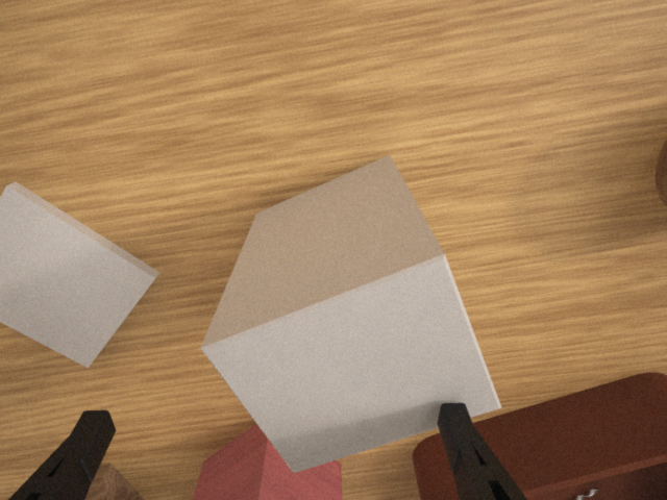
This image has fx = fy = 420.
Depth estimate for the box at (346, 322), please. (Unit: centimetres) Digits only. 10.0
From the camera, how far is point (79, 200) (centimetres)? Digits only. 18.4
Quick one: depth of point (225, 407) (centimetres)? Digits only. 24.0
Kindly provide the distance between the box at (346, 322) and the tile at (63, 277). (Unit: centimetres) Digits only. 15.9
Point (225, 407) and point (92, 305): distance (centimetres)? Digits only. 9.2
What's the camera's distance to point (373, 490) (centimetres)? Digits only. 27.4
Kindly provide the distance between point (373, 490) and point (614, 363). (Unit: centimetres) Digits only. 16.5
